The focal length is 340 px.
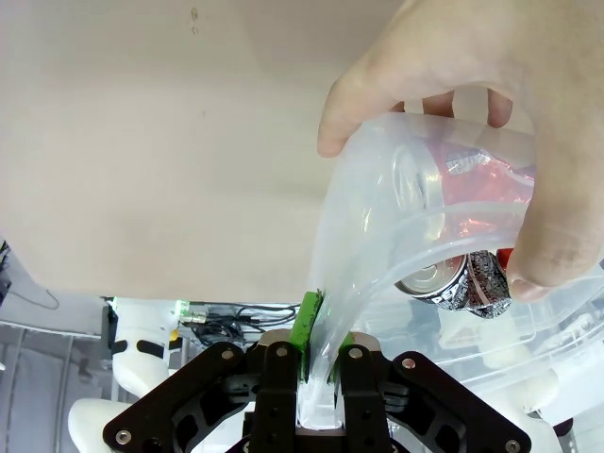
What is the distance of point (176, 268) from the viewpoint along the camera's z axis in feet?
1.481

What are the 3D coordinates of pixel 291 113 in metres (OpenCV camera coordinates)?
(-0.010, -0.103, 0.289)

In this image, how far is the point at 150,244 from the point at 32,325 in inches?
128.69

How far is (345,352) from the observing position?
11.7cm

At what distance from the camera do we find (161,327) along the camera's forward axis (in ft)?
2.024

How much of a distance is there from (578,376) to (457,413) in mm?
1958

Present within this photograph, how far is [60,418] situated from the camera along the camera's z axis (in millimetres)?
2299

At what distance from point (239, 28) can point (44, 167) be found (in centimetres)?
25.7

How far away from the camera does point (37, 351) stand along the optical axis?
247.7 cm

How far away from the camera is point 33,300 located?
7.007ft

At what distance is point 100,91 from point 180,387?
0.874ft

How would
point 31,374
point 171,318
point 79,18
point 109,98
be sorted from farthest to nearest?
1. point 31,374
2. point 171,318
3. point 109,98
4. point 79,18

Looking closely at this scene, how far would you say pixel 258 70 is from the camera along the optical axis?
0.255 metres

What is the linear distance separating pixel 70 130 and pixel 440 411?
356 mm

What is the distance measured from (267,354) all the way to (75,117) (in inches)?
11.39

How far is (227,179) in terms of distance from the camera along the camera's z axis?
1.119 ft

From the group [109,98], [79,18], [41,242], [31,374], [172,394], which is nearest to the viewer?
[172,394]

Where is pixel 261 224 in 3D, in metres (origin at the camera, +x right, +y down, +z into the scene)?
(-0.047, -0.008, 0.399)

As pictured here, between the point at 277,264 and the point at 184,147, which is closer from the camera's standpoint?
the point at 184,147

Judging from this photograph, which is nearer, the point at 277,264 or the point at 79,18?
the point at 79,18

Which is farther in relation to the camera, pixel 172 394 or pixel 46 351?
pixel 46 351

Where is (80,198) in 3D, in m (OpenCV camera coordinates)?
(-0.254, -0.038, 0.335)

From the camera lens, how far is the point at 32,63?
0.679ft
